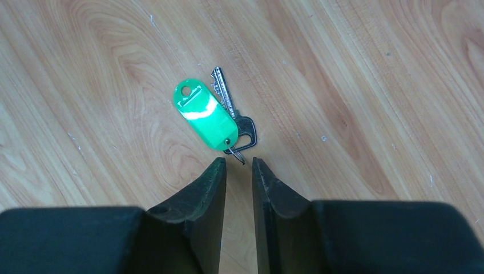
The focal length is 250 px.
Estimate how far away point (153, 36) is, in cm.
14.6
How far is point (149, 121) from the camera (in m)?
0.15
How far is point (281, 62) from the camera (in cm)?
14.8
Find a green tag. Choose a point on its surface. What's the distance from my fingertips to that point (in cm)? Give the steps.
Where the fingertips would meet: pixel (229, 165), depth ~ 14.9 cm
Green tag: pixel (200, 108), depth ~ 14.2 cm
Forward = object depth - fingertip depth = 14.2 - 14.9 = -0.7 cm
Right of the fingertips ~ -1.7 cm
Down from the fingertips ~ -3.4 cm
Total distance = sqrt(forward**2 + right**2 + down**2) = sqrt((-0.7)**2 + (-1.7)**2 + (-3.4)**2) = 3.9 cm
